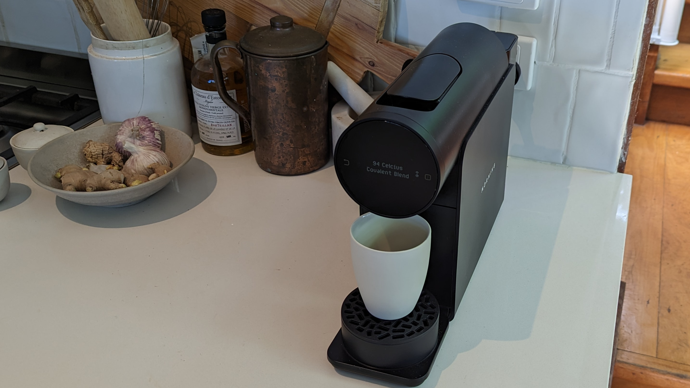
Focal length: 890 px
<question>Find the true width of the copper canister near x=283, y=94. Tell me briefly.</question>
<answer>Something like 5 inches.</answer>
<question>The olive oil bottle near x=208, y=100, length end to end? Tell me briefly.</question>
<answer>Probably 8 inches.</answer>
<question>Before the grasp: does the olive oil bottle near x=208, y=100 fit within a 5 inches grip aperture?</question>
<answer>Yep.</answer>
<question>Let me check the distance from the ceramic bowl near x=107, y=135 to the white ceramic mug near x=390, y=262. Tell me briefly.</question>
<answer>Approximately 20 inches.</answer>
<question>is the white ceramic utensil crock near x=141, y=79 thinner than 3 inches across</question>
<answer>Nope.</answer>
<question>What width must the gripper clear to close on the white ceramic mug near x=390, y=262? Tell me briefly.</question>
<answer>Approximately 3 inches.</answer>
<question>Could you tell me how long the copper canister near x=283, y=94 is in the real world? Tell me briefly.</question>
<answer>close to 8 inches</answer>
